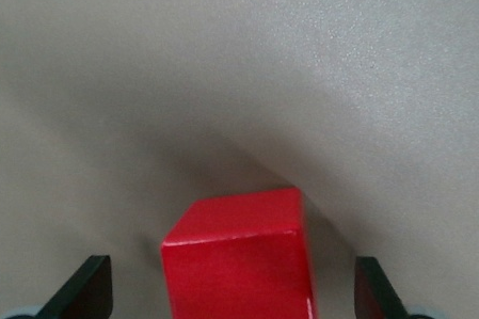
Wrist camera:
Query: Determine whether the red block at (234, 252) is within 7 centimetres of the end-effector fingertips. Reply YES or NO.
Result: YES
